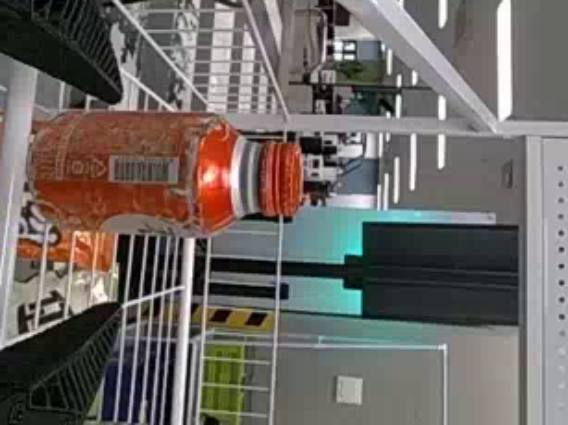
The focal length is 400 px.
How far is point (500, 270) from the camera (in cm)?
125.1
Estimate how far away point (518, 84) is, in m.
3.604
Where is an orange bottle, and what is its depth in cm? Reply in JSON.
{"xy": [137, 172], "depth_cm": 18.1}
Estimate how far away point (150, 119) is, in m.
0.194
